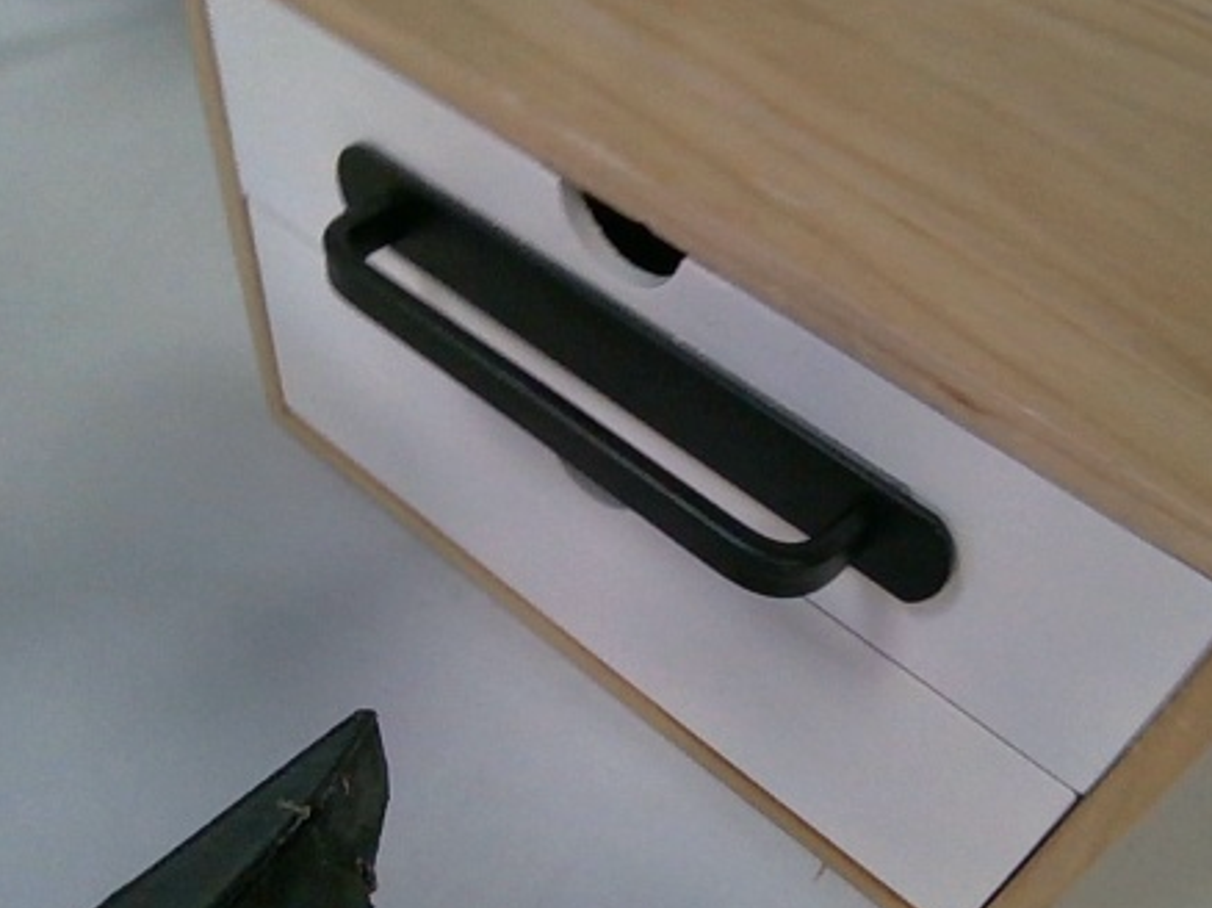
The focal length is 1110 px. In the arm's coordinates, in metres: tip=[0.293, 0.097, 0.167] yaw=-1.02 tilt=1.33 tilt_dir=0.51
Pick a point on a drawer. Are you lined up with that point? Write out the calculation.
Drawer: at (1091, 607)
Where the gripper would land if lowered vertically: below the image
Error right in the image ≈ 0.085 m
Error up in the image ≈ 0.096 m
Image right, in the arm's axes = (cos(yaw), sin(yaw)) = (cos(-1.02), sin(-1.02)) = (0.523, -0.852)
Image up, in the arm's axes = (-sin(yaw), cos(yaw)) = (0.852, 0.523)
Move = error right × image right + error up × image up = 0.085 × (0.523, -0.852) + 0.096 × (0.852, 0.523) = (0.126, -0.022) m
New position = tip + move = (0.293, 0.097) + (0.126, -0.022) = (0.419, 0.075) m
Length of the move = √(0.126² + (-0.022)²) = 0.128 m
Lined up (within 0.02 m)? 0.128 ≥ 0.02, so no
